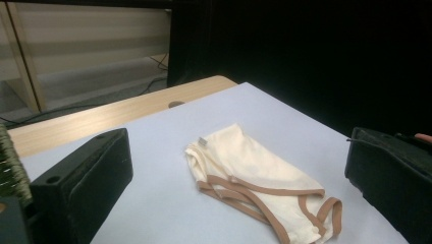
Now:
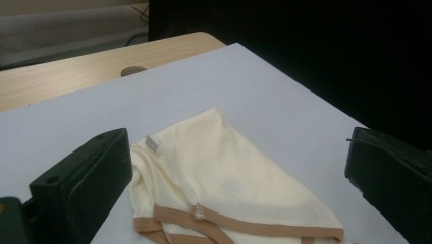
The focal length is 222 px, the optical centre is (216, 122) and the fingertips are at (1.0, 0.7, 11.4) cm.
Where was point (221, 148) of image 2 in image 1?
[243, 148]
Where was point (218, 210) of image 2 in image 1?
[245, 180]
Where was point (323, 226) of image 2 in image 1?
[311, 189]
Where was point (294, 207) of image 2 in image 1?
[293, 181]
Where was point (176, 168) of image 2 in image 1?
[216, 157]
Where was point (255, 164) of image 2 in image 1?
[266, 157]
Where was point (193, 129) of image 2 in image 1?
[224, 136]
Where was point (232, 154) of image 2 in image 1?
[250, 151]
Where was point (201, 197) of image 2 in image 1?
[234, 173]
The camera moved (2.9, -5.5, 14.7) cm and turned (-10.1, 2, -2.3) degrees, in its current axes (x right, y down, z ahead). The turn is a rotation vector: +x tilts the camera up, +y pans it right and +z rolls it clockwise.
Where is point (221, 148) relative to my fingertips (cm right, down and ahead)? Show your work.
Match in image 1: (243, 148)
Lens distortion: small
Corrected for the turn = (243, 148) rotated by (10.1, -2, 2.3) degrees = (235, 110)
Shift in y = 110 - 148 = -38 px
Pixels from centre = 110 - 122 = -12 px
Depth = (focal length * move down - pixels from centre * move ahead) / shift = (222 * (-5.5) - (-12) * 14.7) / (-38) = (-1221 - (-176.4)) / (-38) = -1044.6 / (-38) = 27.5 cm
Right of the camera = (x - centre x) * depth / focal length = (221 - 216) * 27.5 / 222 = 0.6 cm
Down from the camera = (y - centre y) * depth / focal length = (148 - 122) * 27.5 / 222 = 3.2 cm
Offset = (right, down, depth) - fingertips = (0.6, 3.2, 27.5) - (1.0, 0.7, 11.4) = (-0.4, 2.5, 16.1) cm
Between the fingers? no
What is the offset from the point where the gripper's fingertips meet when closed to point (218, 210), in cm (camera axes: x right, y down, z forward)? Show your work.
Match in image 1: (245, 180)
Lens distortion: small
Corrected for the turn = (245, 180) rotated by (10.1, -2, 2.3) degrees = (235, 140)
Shift in y = 140 - 210 = -70 px
Pixels from centre = 140 - 122 = 18 px
Depth = (focal length * move down - pixels from centre * move ahead) / shift = (222 * (-5.5) - 18 * 14.7) / (-70) = (-1221 - 264.6) / (-70) = -1485.6 / (-70) = 21.2 cm
Right of the camera = (x - centre x) * depth / focal length = (218 - 216) * 21.2 / 222 = 0.2 cm
Down from the camera = (y - centre y) * depth / focal length = (210 - 122) * 21.2 / 222 = 8.4 cm
Offset = (right, down, depth) - fingertips = (0.2, 8.4, 21.2) - (1.0, 0.7, 11.4) = (-0.8, 7.7, 9.8) cm
Between the fingers? no
